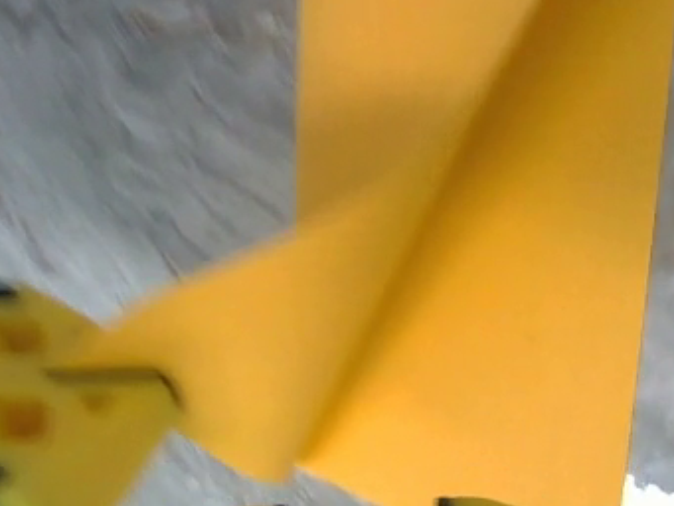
Q1. depth check: the spot at pixel x=91, y=309 beyond the spot at pixel x=238, y=72? (yes/no)
A1. Yes

Q2. depth check: the spot at pixel x=451, y=331 beyond the spot at pixel x=214, y=505? (yes/no)
A2. No

Q3. depth check: the spot at pixel x=70, y=165 beyond the spot at pixel x=149, y=404? (yes/no)
A3. Yes

Q4. How far does the camera sit from the spot at pixel x=536, y=374? Measure in mm. No need to be exact.
A4. 162 mm

Q5. Calculate the distance from the spot at pixel x=214, y=505 to the spot at pixel x=536, y=374. Measure in mm. No need to be exact.
A5. 131 mm

